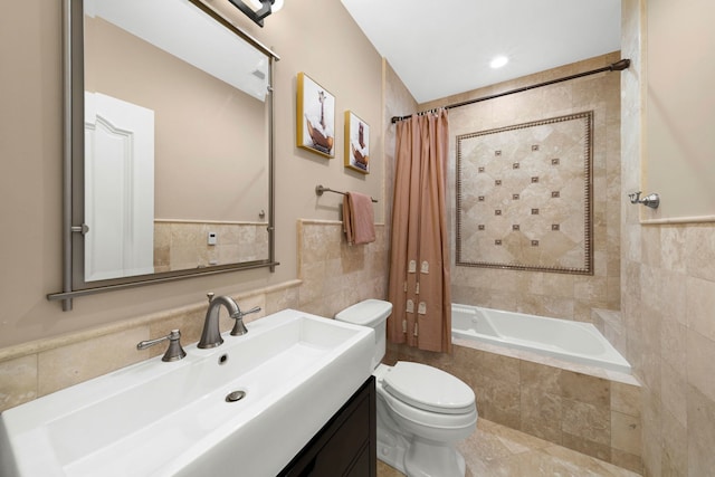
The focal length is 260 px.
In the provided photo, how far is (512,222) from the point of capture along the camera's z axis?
236 cm

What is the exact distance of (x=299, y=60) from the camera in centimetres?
128

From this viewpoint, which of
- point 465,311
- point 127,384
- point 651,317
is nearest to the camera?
point 127,384

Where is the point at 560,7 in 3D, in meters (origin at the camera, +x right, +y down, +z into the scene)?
(1.25, -1.42, 1.58)

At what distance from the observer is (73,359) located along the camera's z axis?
614mm

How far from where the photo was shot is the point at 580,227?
6.92ft

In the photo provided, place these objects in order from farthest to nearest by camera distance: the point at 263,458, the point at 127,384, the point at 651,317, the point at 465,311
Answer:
the point at 465,311, the point at 651,317, the point at 127,384, the point at 263,458

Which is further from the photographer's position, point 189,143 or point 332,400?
point 189,143

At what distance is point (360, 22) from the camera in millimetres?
1728

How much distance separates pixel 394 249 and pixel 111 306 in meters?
1.69

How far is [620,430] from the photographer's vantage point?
1394mm

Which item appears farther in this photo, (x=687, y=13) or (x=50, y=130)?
(x=687, y=13)

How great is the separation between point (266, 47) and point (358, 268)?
127cm

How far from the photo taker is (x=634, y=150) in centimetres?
142

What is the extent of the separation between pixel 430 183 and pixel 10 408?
2.09m

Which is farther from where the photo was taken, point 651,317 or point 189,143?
point 651,317

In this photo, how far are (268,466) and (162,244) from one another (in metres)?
0.68

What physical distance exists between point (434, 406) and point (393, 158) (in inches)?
71.3

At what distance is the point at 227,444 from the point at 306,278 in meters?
0.88

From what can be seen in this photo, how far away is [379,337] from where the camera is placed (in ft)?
5.16

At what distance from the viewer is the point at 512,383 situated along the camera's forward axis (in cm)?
166

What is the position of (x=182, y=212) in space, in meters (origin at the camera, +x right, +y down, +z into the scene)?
(-0.58, -0.09, 0.86)

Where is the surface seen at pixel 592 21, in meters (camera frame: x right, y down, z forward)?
(1.56, -1.44, 1.71)
